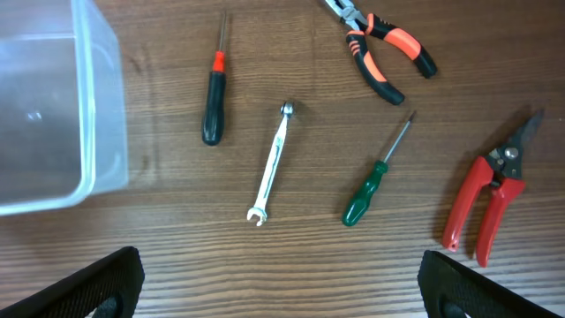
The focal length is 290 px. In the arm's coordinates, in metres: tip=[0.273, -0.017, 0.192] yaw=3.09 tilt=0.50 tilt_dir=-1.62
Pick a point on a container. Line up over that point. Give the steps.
Container: at (64, 135)
Going straight down, the gripper lands at: (280, 206)
Error right in the image ≈ -0.239 m
Error up in the image ≈ 0.073 m
Image right, in the arm's axes = (cos(yaw), sin(yaw)) = (cos(3.09), sin(3.09)) = (-0.999, 0.052)
Image up, in the arm's axes = (-sin(yaw), cos(yaw)) = (-0.052, -0.999)
Move = error right * image right + error up * image up = -0.239 * (-0.999, 0.052) + 0.073 * (-0.052, -0.999) = (0.235, -0.085) m
Goal = tip + move = (0.273, -0.017) + (0.235, -0.085) = (0.508, -0.102) m
Length of the move = sqrt(0.235^2 + (-0.085)^2) = 0.250 m
Already lined up (within 0.02 m)? 0.250 >= 0.02, so no
